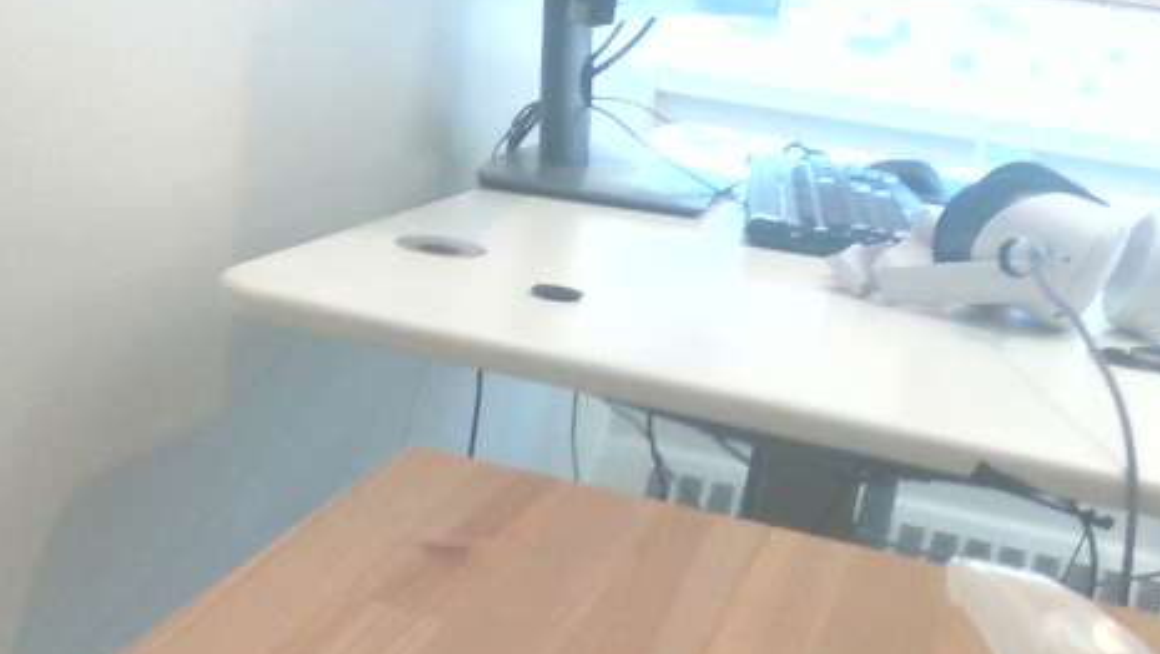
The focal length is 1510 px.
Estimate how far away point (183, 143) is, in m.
1.07
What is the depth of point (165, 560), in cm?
115.6
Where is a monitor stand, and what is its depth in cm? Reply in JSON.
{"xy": [647, 183], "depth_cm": 150.4}
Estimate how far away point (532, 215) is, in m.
1.32
